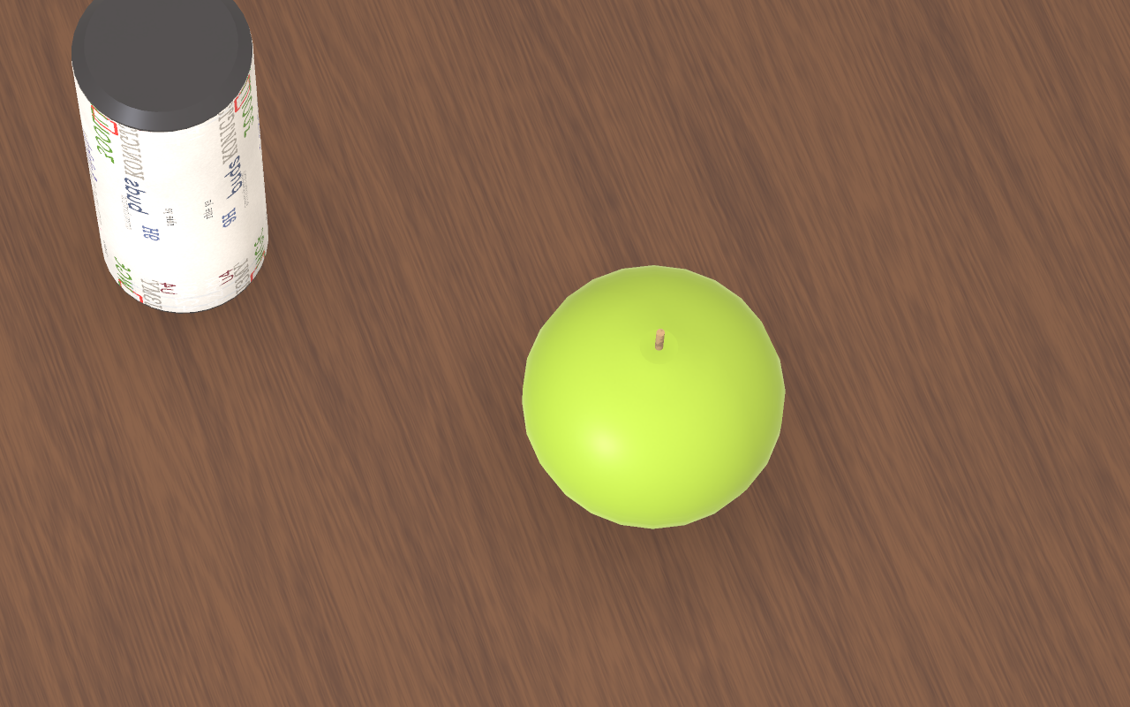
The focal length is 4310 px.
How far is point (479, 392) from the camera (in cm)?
136.1
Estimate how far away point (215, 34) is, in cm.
125.9
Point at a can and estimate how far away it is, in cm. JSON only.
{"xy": [173, 148], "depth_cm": 126.1}
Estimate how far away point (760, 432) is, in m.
1.30
